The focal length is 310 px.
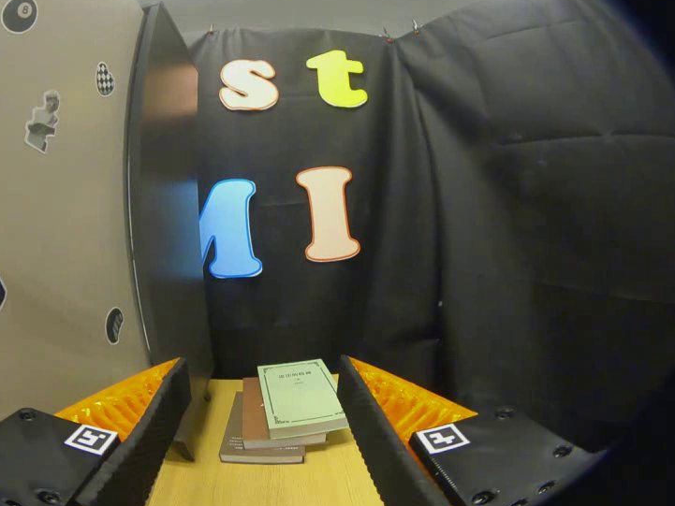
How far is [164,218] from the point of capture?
36.7cm

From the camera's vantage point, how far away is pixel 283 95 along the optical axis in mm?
761

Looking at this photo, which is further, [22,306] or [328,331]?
[328,331]

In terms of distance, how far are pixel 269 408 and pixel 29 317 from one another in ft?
1.431

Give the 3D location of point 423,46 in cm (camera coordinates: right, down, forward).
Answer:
(34.0, -74.0, 73.3)

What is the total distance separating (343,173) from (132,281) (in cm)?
66.6

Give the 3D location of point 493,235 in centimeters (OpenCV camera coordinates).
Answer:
(40.0, -4.4, 68.4)

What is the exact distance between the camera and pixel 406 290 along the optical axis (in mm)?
842

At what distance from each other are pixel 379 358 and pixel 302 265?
0.409 meters

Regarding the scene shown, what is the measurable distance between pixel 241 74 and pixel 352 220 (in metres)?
0.606

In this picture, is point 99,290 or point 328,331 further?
point 328,331

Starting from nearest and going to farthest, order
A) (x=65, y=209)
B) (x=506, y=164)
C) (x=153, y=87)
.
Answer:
1. (x=65, y=209)
2. (x=153, y=87)
3. (x=506, y=164)

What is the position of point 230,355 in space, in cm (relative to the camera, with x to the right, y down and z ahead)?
(-29.2, 34.4, 77.8)

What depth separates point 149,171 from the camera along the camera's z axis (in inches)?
11.92

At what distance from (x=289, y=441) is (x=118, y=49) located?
0.718 m

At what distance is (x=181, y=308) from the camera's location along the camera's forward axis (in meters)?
0.426

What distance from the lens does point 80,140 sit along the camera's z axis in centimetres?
17.7

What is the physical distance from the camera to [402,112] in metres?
0.824

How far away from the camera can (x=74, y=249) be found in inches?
7.14

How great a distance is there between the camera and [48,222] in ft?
0.481

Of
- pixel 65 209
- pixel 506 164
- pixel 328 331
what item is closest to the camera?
pixel 65 209

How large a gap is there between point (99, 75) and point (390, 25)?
1.138m

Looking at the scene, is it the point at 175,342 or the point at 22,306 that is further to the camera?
the point at 175,342
